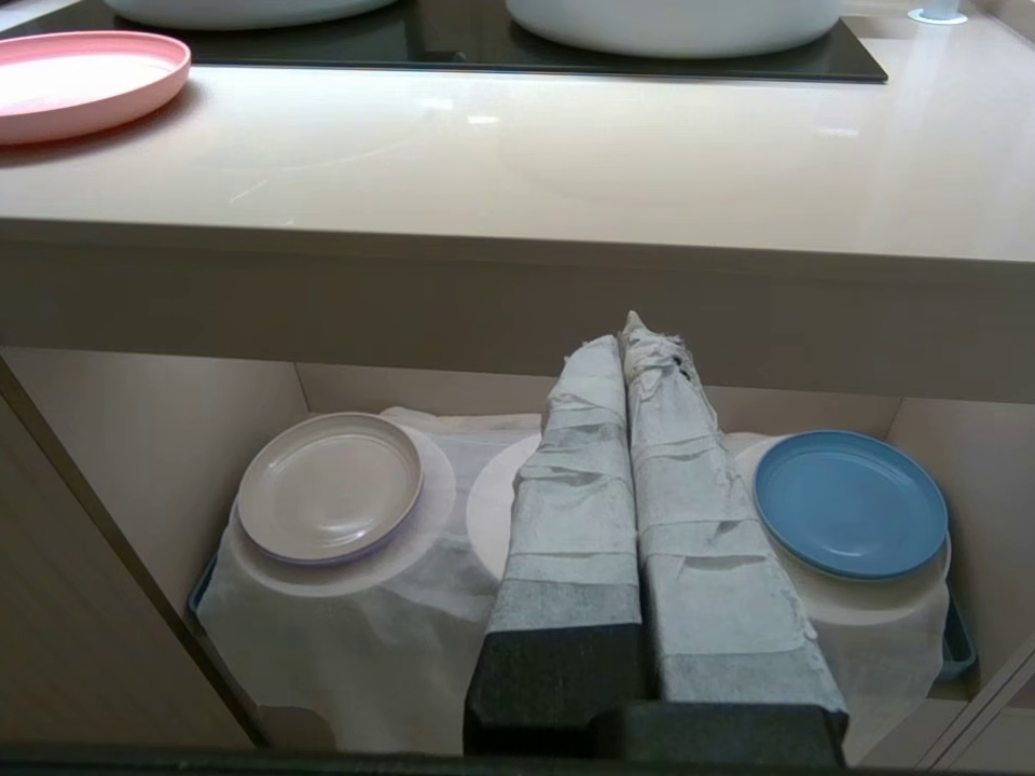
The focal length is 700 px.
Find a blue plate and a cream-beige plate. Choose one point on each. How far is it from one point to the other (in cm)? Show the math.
Blue plate: at (852, 504), depth ≈ 73.9 cm
Cream-beige plate: at (334, 475), depth ≈ 76.4 cm
Difference across the image ≈ 55.8 cm
Depth difference = 76.4 - 73.9 = 2.5 cm
Straight-line distance = sqrt(difference across the image^2 + depth difference^2) = sqrt(55.8^2 + 2.5^2) = 55.9 cm
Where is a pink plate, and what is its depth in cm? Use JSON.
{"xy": [47, 87], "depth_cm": 52.6}
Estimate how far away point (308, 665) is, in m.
0.687
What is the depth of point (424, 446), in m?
0.795
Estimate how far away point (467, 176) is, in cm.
41.1
